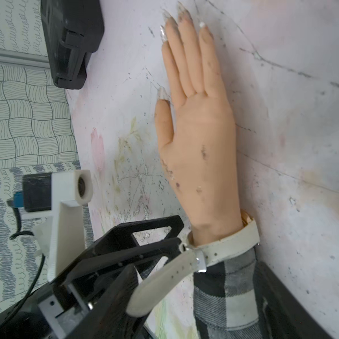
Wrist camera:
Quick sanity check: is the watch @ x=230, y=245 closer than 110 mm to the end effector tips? yes
